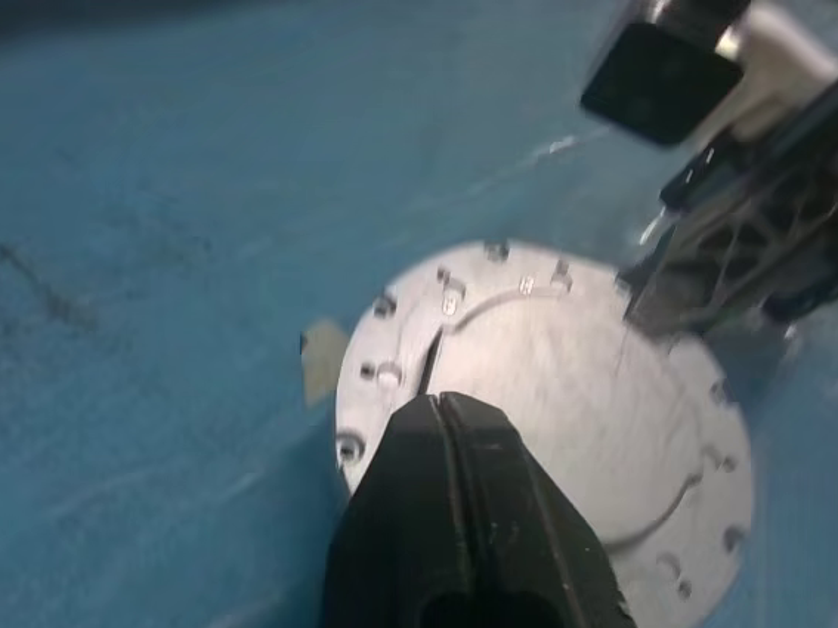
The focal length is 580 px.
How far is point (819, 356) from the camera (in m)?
0.216
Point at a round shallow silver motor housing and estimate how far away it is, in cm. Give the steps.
Pixel: (630, 420)
Opposite edges: (364, 316), (750, 522)
Size in the image = √((750 − 364)² + (522 − 316)²) = 438 px
Actual size ≈ 9.6 cm
Depth = focal length × actual size / size in the image = 580 × 9.6 / 438 = 12.7 cm
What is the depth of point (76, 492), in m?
0.143
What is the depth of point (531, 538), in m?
0.063
